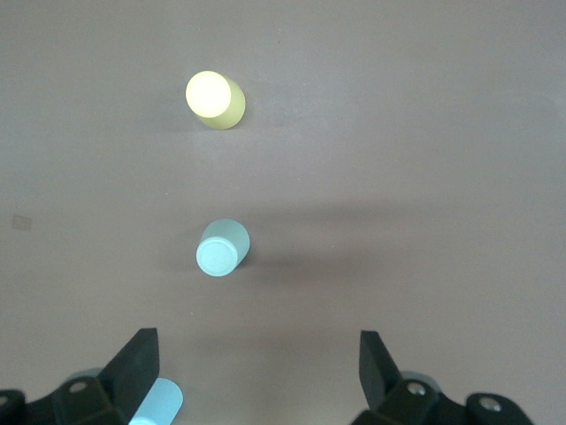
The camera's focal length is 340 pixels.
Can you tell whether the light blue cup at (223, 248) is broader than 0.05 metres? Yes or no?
yes
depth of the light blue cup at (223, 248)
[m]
0.460 metres
